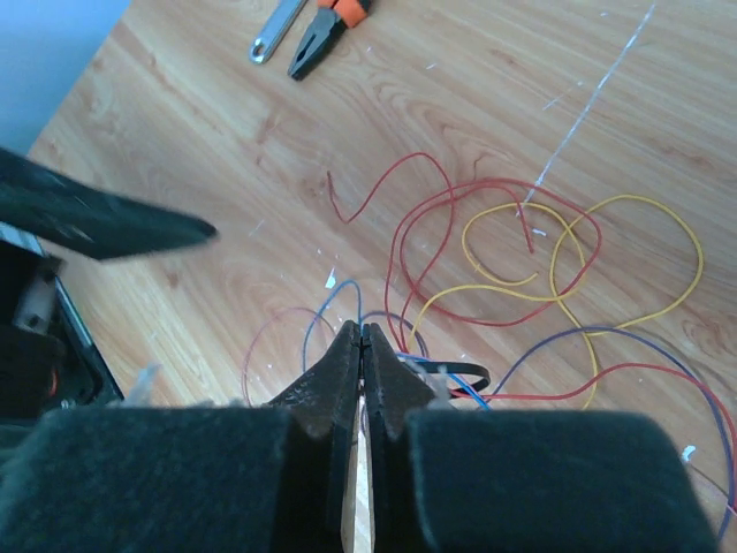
Of the point at (120, 32) and the point at (153, 152), the camera is closer to the point at (153, 152).
Seen from the camera, the point at (37, 343) lies at a depth of 17.7 cm.
The picture puts the point at (115, 160) at a depth of 50.9 cm.
The Euclidean distance from the point at (153, 152) to the point at (37, 343) measures 35.9 cm.
